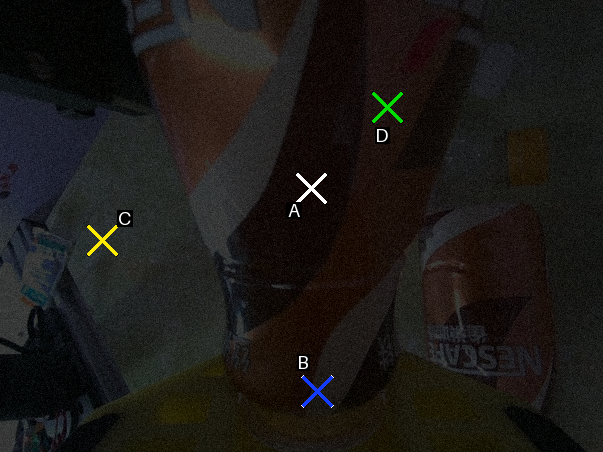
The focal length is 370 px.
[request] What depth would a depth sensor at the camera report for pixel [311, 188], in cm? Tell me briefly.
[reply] Pixel [311, 188] appears at a camera distance of 4.9 cm.
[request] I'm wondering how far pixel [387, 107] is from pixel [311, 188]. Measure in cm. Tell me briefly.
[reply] The straight-line distance between pixel [311, 188] and pixel [387, 107] is 1.4 cm.
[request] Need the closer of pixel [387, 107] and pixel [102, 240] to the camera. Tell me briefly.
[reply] Between pixel [387, 107] and pixel [102, 240], the one closer to the camera is pixel [387, 107].
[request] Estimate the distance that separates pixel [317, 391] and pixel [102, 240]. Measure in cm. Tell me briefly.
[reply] Pixel [102, 240] lies at a distance from pixel [317, 391] of about 45.5 cm.
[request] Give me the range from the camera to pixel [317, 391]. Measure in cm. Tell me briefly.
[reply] Along the camera's viewing axis, pixel [317, 391] is 6.2 cm out.
